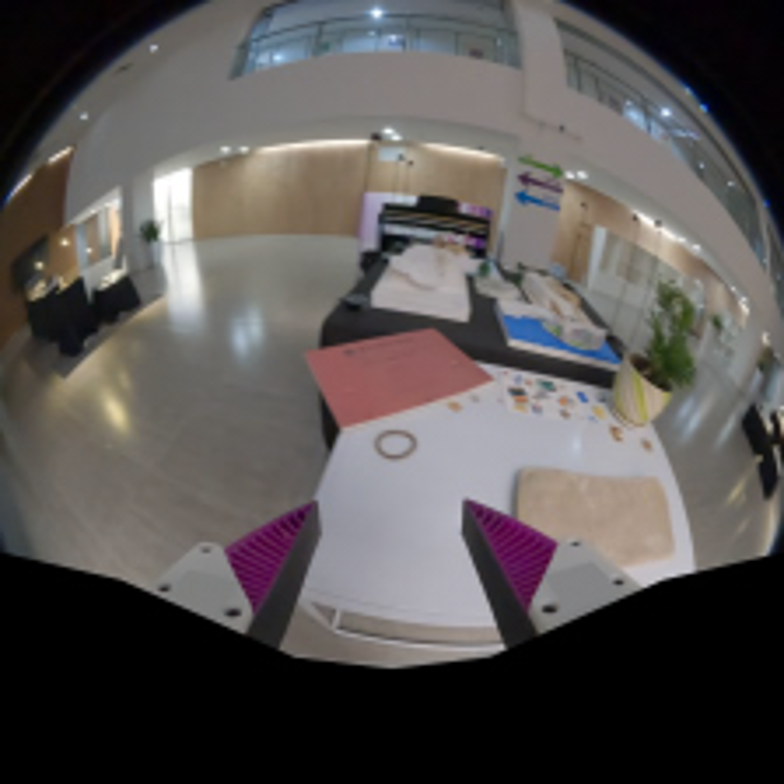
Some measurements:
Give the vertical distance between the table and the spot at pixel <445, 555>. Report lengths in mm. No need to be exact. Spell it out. Zero millimetres.
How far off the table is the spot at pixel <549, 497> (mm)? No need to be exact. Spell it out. Twenty-three millimetres.
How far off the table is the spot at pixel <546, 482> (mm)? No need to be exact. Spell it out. Twenty-six millimetres.
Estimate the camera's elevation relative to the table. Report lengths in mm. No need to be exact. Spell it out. Four hundred seven millimetres.
